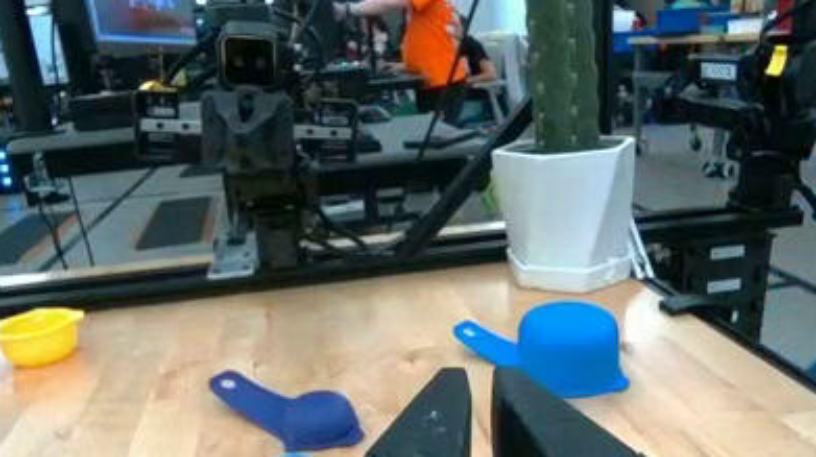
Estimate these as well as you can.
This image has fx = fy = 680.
To tow the blue cup at x=568, y=349 toward the nearer side edge of the picture, do you pull it right?
yes

Suppose a check flags an error unless the blue cup at x=568, y=349 sits left of the gripper from the camera's view. Would the check pass?
no

